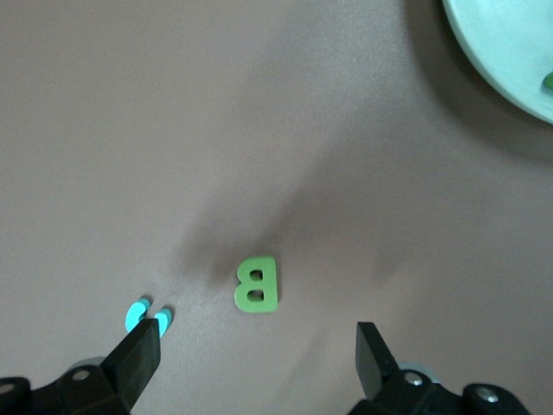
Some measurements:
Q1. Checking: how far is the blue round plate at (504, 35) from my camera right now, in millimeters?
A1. Approx. 185 mm

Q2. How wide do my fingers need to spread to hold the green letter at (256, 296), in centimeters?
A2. Approx. 2.2 cm

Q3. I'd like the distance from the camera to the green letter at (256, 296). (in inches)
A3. Approx. 7.8 in

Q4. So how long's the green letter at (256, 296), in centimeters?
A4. Approx. 3.2 cm

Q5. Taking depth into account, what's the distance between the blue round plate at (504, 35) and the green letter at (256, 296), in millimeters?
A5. Approx. 204 mm

